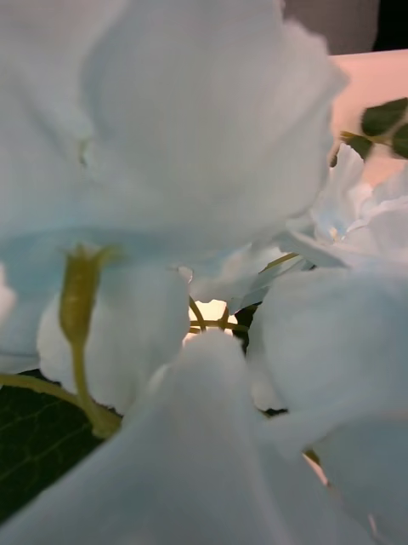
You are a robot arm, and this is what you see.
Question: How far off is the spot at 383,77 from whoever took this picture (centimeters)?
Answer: Close to 32.9 cm.

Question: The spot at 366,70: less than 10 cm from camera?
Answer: No

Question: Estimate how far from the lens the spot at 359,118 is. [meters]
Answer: Close to 0.323 m.

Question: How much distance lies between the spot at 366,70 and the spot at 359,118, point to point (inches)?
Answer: Around 2.3 in.

